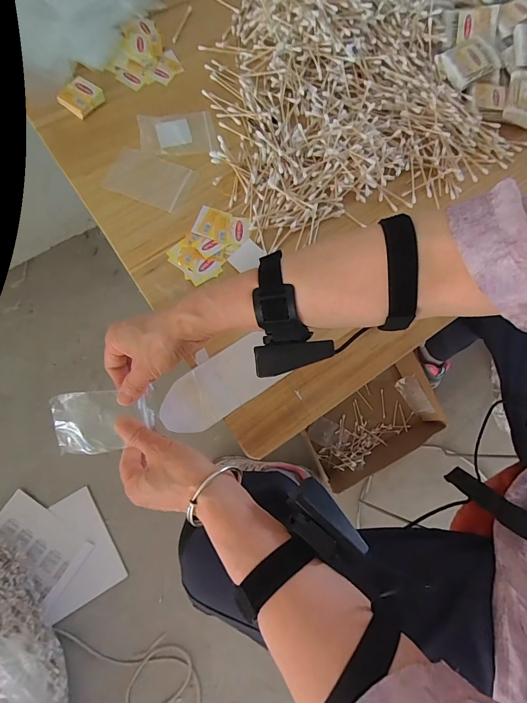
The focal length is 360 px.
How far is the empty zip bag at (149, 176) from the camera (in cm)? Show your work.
Opposite edges: (112, 164), (186, 193)
Real size: about 10.4 cm
Size in pixels = sqrt((186 - 112)^2 + (193 - 164)^2) = 79 px
Depth = focal length * real size / size in pixels = 360 * 10.4 / 79 = 47.4 cm
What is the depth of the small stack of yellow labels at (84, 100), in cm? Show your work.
Opposite edges: (66, 84), (97, 108)
Real size: about 5.3 cm
Size in pixels = sqrt((97 - 66)^2 + (108 - 84)^2) = 39 px
Depth = focal length * real size / size in pixels = 360 * 5.3 / 39 = 48.9 cm
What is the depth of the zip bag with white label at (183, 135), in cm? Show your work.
Opposite edges: (139, 138), (216, 132)
Real size: about 10.3 cm
Size in pixels = sqrt((216 - 139)^2 + (138 - 132)^2) = 77 px
Depth = focal length * real size / size in pixels = 360 * 10.3 / 77 = 48.2 cm
